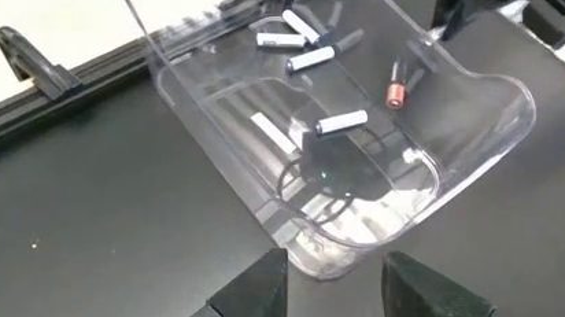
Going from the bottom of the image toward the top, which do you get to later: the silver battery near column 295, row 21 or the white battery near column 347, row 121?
The silver battery.

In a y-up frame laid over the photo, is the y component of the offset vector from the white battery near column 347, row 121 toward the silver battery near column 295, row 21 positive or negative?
Positive.

